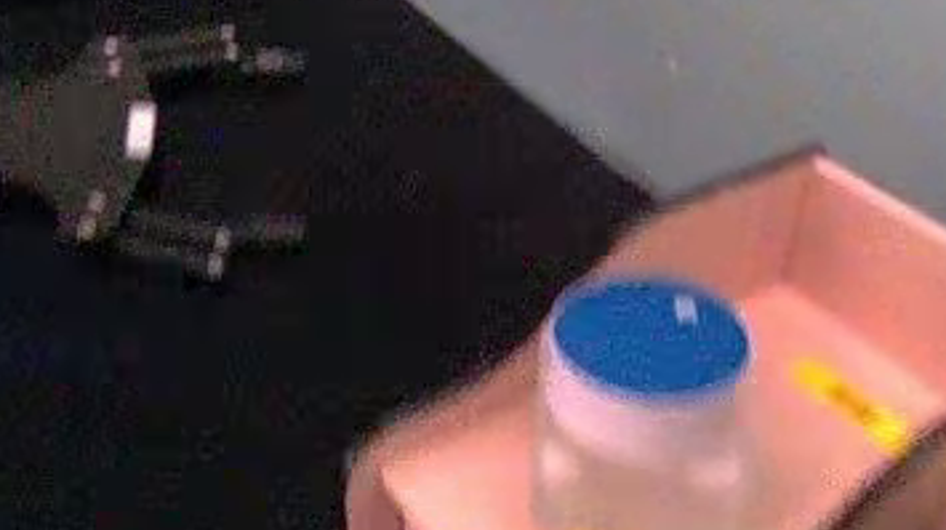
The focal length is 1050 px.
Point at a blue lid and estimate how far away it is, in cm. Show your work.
Pixel: (651, 336)
Opposite edges: (552, 338), (747, 338)
Apparent size = 747 − 552 = 195 px
Real size ≈ 5.0 cm
Distance = focal length × real size ÷ apparent size = 1050 × 5.0 ÷ 195 = 26.9 cm
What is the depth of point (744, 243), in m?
0.37
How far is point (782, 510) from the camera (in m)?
0.30
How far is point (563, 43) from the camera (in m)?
0.65
